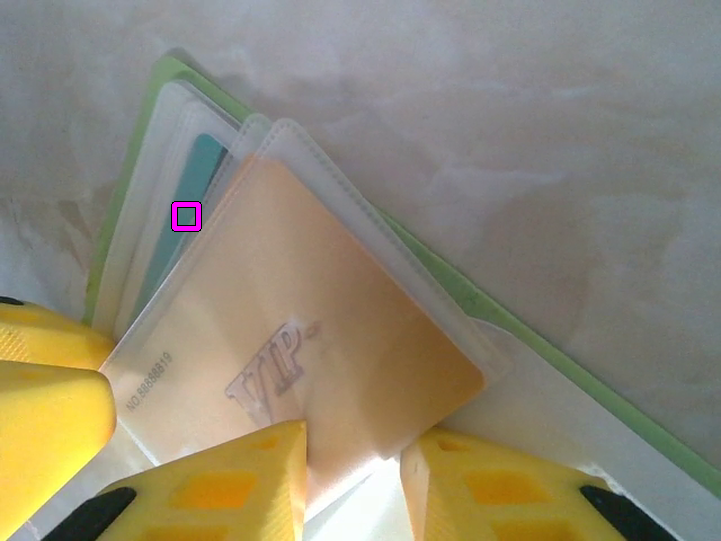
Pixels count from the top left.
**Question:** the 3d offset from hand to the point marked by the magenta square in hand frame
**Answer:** Left 1.6 in; up 1.6 in; forward 1.3 in.

